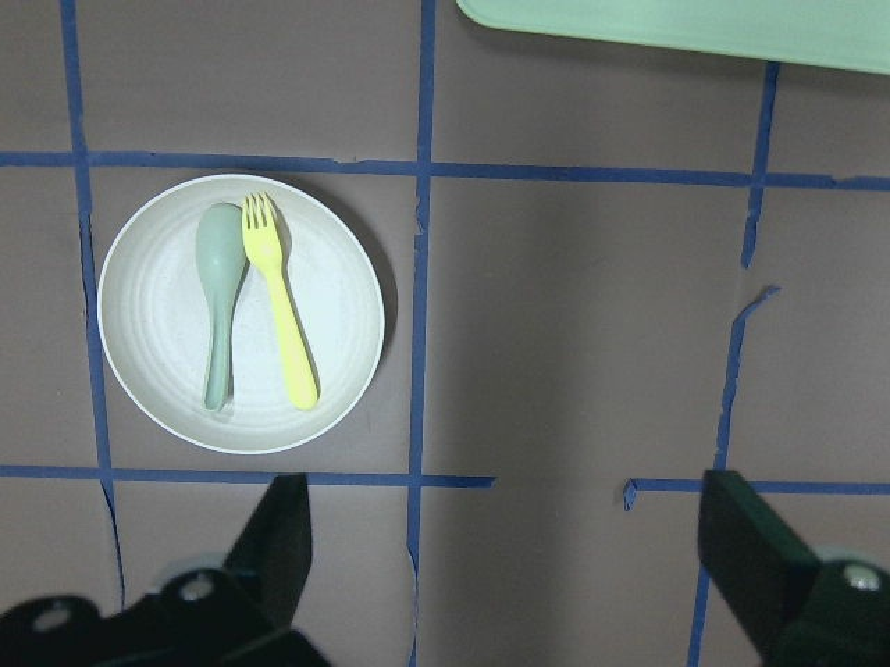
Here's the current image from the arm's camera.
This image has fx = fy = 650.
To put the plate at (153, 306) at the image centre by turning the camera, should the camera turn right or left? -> left
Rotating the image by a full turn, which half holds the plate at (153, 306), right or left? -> left
